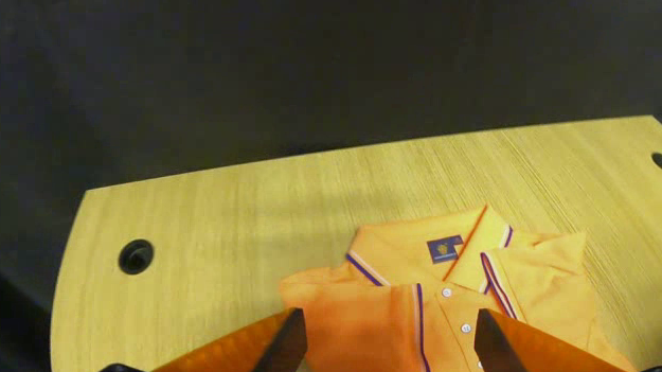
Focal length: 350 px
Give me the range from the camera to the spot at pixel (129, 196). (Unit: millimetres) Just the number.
509

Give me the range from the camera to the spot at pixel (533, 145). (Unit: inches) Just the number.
19.7

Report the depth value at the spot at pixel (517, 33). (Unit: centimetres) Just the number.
37.6

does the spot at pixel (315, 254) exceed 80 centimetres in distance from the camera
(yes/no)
No

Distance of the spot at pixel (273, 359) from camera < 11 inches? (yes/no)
Yes

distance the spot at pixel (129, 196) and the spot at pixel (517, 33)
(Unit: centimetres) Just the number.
67.1

